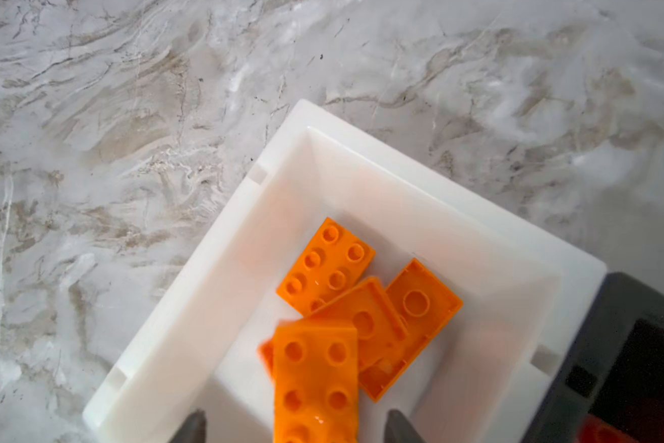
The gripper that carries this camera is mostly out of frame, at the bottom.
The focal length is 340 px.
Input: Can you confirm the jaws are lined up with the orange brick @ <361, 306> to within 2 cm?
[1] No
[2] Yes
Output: 1
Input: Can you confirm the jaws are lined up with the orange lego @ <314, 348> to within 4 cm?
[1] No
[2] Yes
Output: 2
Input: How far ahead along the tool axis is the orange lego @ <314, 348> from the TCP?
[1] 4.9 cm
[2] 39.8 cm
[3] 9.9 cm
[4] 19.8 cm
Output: 1
